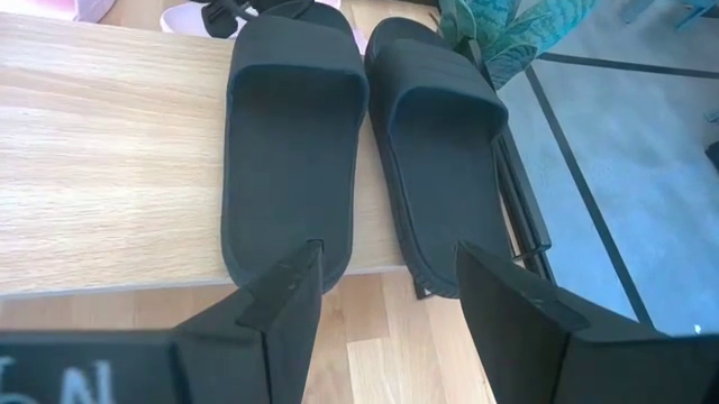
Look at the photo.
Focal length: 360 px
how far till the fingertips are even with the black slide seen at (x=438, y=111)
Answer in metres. About 0.166 metres.
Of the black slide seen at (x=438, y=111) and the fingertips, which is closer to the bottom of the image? The fingertips.
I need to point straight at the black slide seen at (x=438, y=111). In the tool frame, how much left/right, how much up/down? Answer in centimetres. Right by 4.6 centimetres, then up by 2.5 centimetres.
